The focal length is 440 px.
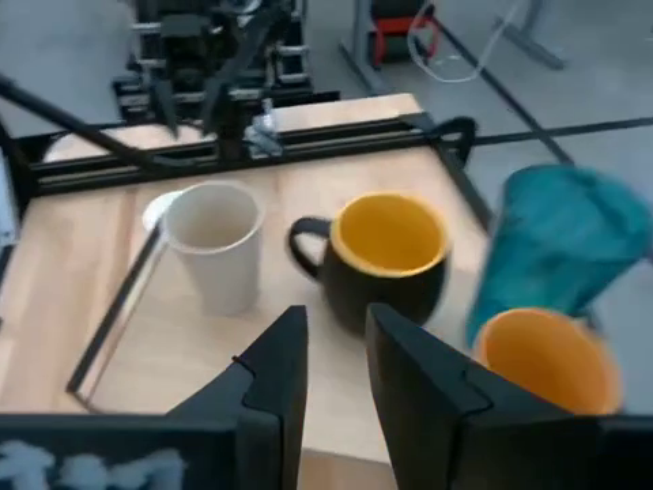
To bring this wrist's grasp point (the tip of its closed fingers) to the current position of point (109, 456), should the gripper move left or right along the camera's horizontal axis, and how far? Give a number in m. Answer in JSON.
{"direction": "left", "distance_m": 0.020}

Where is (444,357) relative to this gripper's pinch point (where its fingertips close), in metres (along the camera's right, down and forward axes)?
(0.018, 0.000, -0.033)

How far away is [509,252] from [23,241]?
697mm

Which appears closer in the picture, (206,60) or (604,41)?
(206,60)

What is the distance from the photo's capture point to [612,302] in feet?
4.912

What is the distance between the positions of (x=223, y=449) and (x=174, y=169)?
0.772m

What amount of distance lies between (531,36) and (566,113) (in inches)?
34.22

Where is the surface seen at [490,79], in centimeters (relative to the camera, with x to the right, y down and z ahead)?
(95.8, -97.6, 266.6)

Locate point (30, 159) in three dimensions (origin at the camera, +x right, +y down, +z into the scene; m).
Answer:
(-0.546, -0.157, 0.766)

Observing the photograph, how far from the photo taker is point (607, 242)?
274 mm

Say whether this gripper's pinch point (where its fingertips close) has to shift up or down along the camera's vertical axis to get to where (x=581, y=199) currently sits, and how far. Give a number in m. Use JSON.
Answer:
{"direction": "up", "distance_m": 0.048}

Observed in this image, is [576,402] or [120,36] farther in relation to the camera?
[120,36]

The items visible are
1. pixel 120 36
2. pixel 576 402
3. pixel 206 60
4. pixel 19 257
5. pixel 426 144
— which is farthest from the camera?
pixel 120 36

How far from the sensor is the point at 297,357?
77mm

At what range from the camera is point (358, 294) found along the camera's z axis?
327 millimetres

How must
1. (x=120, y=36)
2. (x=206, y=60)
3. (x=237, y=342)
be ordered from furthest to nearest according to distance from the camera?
(x=120, y=36) > (x=206, y=60) > (x=237, y=342)

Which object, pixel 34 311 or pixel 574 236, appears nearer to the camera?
pixel 574 236

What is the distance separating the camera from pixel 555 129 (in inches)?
90.23

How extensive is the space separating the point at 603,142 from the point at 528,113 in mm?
390

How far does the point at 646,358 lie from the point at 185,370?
147.1 centimetres

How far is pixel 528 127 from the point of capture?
234.7 centimetres

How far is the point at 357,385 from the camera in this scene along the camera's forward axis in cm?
36.5

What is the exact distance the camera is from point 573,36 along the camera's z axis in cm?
303.4

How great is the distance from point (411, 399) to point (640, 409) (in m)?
1.501

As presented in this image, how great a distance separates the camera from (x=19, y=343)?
54.0 centimetres

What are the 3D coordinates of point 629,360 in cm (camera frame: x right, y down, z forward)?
(88.7, 33.9, 135.6)

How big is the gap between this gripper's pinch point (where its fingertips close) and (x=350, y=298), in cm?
22.9
